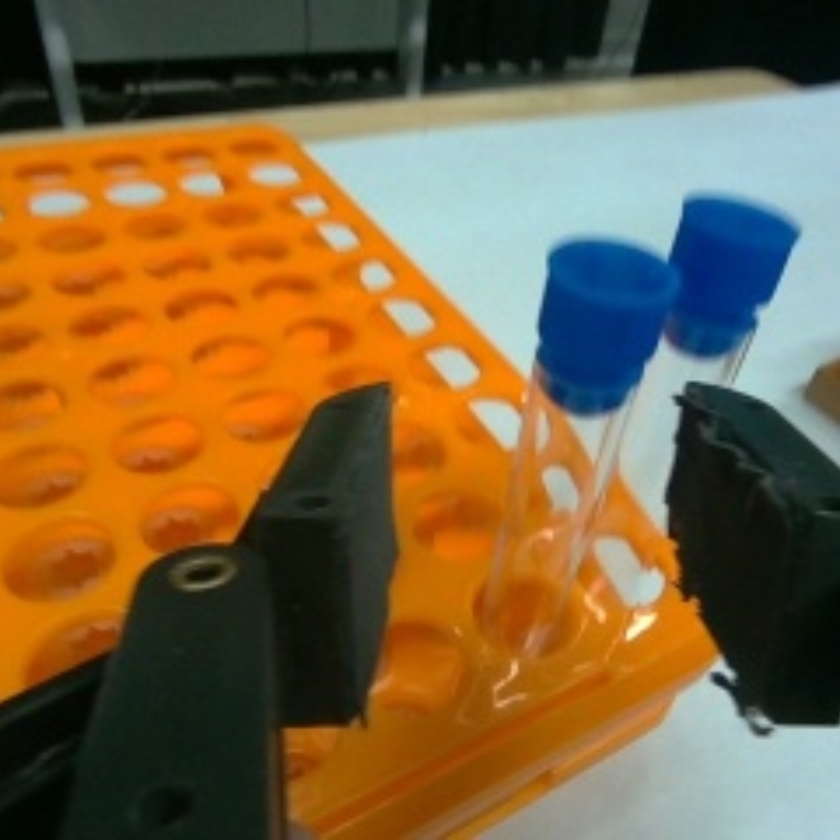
the orange rack at column 159, row 288 to the blue cap at column 610, row 285 dist:
142 mm
the blue cap at column 610, row 285 len:
22 mm
the blue cap at column 610, row 285 width across:
15 mm
farther item, the orange rack vs the blue cap at column 610, row 285:
the orange rack
